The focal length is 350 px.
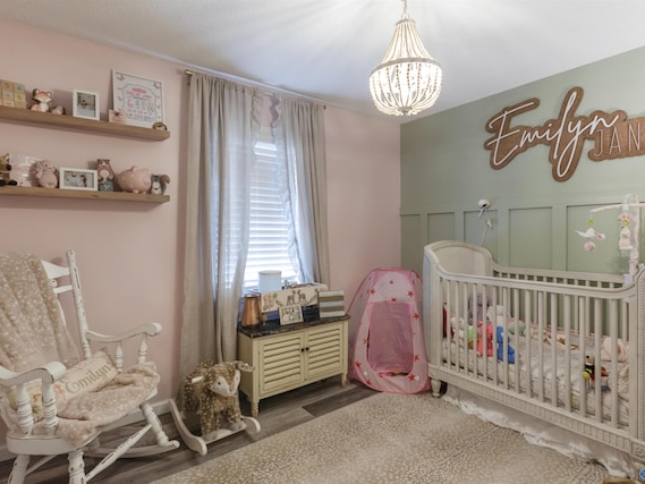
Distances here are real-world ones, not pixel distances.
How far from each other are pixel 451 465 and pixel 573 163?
7.08ft

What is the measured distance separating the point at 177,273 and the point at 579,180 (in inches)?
114

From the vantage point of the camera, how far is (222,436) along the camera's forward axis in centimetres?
201

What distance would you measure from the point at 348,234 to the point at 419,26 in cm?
179

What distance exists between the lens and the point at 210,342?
2.45 m

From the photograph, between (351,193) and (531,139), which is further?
(351,193)

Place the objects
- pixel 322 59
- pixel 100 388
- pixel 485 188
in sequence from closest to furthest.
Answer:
1. pixel 100 388
2. pixel 322 59
3. pixel 485 188

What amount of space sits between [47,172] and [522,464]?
2969 mm

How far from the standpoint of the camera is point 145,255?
2299 mm

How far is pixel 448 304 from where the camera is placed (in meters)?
2.46

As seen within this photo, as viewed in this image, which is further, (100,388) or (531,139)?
(531,139)

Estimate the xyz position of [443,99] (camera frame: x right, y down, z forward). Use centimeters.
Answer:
(106, -124, 302)

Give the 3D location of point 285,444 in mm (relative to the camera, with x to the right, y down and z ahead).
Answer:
(-214, 1162, 1988)

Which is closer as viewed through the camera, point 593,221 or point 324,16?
point 324,16

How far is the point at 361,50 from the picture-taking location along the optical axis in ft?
7.28

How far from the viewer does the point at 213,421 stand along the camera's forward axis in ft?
6.58

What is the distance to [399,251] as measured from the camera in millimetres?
3723

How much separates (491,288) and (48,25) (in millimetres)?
3068

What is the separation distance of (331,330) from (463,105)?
231cm

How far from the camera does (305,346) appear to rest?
2535 millimetres

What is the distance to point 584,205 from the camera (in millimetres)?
2438

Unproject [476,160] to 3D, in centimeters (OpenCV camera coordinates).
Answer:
(136, -72, 305)

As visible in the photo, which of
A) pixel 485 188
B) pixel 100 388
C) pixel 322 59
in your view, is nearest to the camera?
pixel 100 388
